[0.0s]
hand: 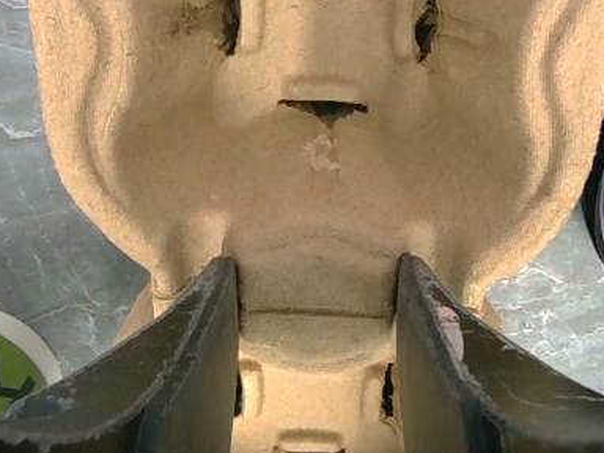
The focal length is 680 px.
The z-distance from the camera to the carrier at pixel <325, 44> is 16.3 cm.
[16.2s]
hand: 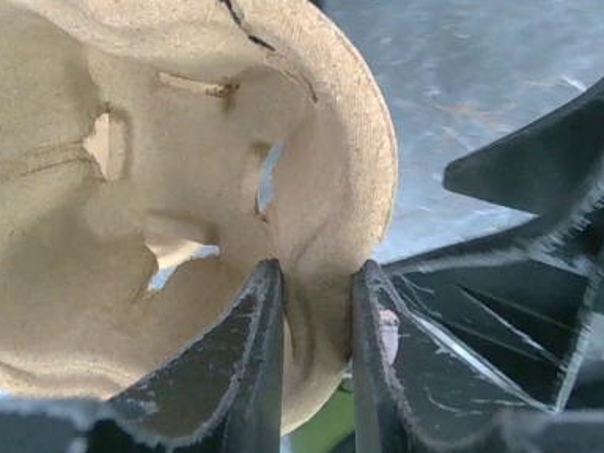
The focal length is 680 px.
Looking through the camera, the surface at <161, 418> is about 7.2 cm away.
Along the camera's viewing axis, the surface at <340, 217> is 12.7 cm out.
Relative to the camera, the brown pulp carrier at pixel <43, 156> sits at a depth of 16.7 cm.
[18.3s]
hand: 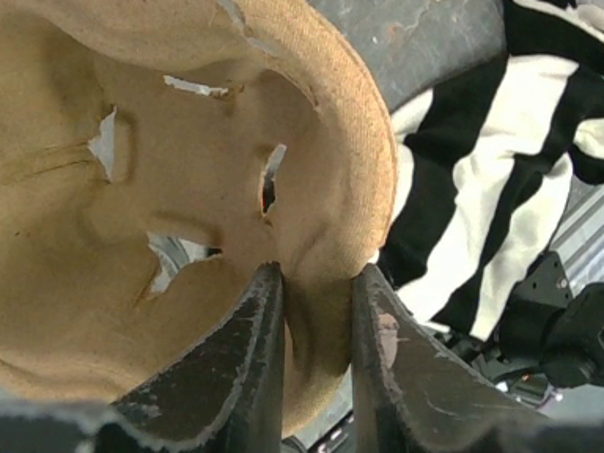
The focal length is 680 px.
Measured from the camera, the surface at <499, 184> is 59.9 cm away.
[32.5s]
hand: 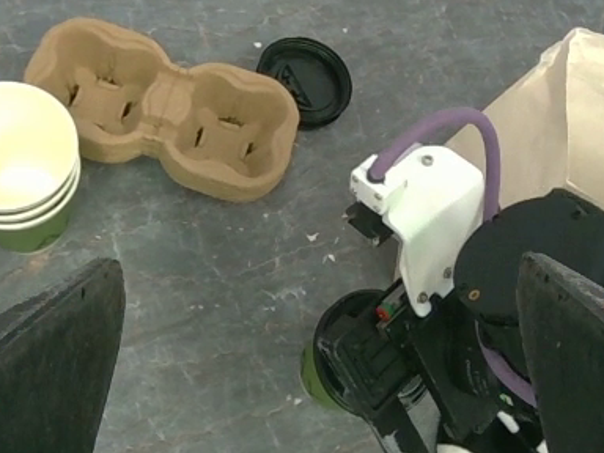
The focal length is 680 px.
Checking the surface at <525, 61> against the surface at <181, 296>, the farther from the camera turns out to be the surface at <525, 61>.
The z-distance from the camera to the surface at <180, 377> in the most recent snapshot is 55.1 cm.
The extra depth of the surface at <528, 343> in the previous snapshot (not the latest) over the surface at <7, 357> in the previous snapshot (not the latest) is 46.8 cm.
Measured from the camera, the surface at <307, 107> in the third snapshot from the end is 13.7 cm away.
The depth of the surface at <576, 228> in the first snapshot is 21.6 cm.
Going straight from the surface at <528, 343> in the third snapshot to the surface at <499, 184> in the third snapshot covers 15.1 cm.
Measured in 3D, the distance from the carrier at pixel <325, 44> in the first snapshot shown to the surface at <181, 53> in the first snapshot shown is 3.7 cm.
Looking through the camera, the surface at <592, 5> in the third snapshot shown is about 75.1 cm away.
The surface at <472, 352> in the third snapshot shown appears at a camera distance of 63.4 cm.
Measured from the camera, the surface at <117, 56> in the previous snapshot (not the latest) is 12.9 cm away.
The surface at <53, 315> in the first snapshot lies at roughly 24.6 cm from the camera.
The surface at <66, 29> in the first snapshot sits 11.1 cm from the camera.
